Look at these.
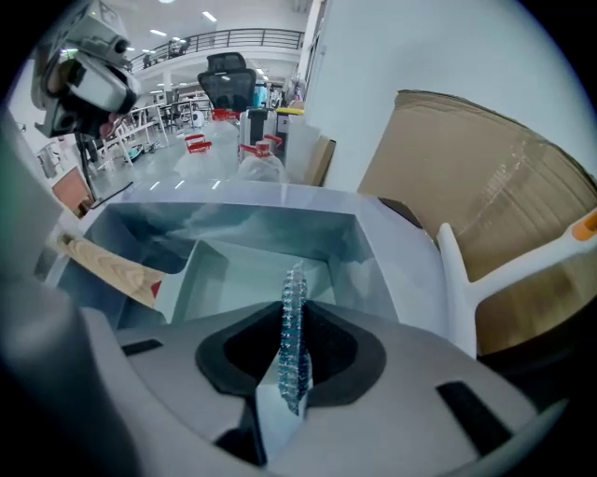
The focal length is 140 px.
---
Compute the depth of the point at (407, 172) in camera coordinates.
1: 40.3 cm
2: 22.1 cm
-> 2
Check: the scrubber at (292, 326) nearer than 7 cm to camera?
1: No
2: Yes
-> 1
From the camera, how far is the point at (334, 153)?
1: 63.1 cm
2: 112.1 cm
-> 1
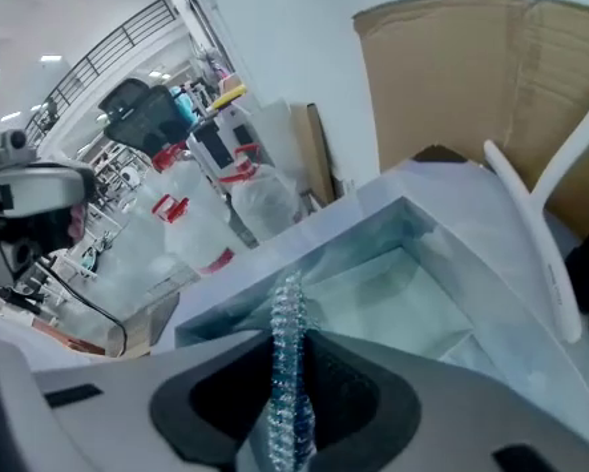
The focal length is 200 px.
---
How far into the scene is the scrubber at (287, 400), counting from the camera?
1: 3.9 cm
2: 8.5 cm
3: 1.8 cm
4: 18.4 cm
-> 2
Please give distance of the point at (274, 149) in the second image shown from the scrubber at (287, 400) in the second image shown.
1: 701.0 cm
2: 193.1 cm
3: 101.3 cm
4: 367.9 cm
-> 3
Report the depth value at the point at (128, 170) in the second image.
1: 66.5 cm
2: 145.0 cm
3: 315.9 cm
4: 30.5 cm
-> 3
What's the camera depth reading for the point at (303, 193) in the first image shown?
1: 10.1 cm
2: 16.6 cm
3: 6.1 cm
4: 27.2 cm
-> 2
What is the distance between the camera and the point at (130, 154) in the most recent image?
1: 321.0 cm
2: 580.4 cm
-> 1
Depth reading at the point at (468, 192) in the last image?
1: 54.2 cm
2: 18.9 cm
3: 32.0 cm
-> 2
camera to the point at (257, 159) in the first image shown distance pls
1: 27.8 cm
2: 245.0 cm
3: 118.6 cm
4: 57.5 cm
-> 4
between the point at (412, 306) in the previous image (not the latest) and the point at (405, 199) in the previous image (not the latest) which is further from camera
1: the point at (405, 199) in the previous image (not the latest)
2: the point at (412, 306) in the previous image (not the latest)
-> 1
